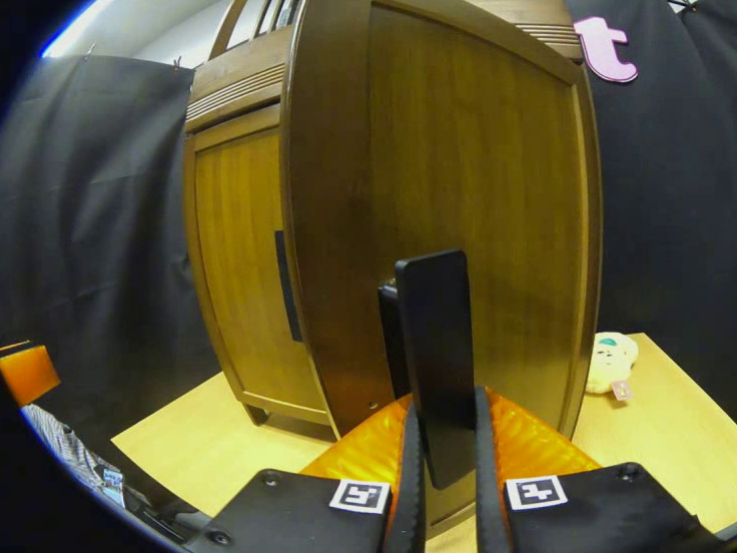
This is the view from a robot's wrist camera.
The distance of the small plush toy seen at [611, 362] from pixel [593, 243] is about 506 millimeters.
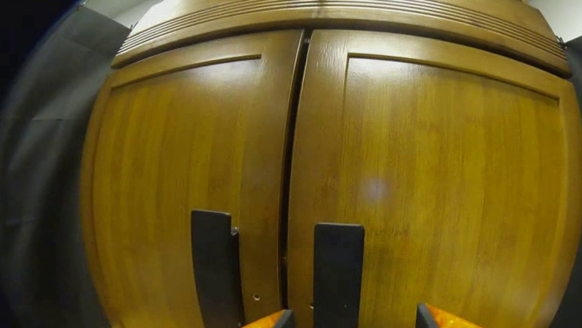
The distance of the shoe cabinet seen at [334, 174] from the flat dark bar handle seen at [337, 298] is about 99 millimeters.
